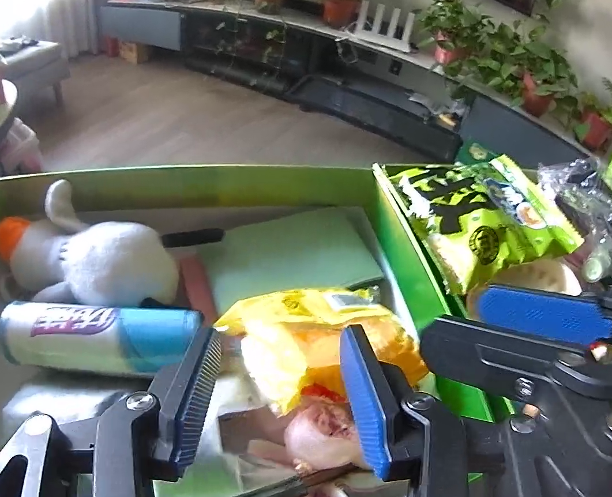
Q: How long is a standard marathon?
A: About 42.2 kilometres
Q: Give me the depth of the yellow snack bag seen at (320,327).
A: 137 millimetres
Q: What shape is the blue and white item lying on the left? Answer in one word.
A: Cylinder
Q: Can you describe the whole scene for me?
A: Black gripper jaws with blue pads reach over an open green-edged box holding a soft toy, a blue and white cylinder, a yellow packet and other items. A shiny green packet lies to the right. Behind is a room with a wooden floor, a long low cabinet and potted plants.
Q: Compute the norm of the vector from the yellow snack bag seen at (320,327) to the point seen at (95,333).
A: 104 millimetres
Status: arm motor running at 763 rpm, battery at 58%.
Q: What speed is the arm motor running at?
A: The arm motor is running at 763 rpm.
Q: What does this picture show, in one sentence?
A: It shows a robot gripper above a green-edged box of mixed items in a room with plants along a low cabinet.
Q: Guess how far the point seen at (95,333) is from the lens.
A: 141 millimetres
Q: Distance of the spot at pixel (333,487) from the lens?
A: 134 millimetres
